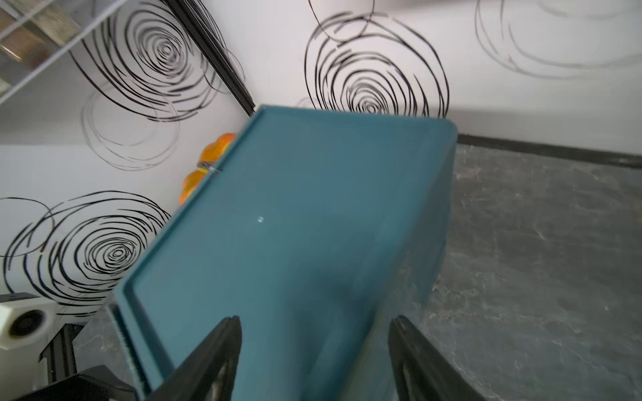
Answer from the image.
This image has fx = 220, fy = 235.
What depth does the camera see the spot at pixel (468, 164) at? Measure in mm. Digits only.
350
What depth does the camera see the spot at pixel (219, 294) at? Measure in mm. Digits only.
139
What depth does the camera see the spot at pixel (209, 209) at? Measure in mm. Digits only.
185
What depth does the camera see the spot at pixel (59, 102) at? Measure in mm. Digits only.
456
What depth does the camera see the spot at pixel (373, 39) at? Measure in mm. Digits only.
377
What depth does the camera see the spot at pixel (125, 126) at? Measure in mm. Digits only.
544
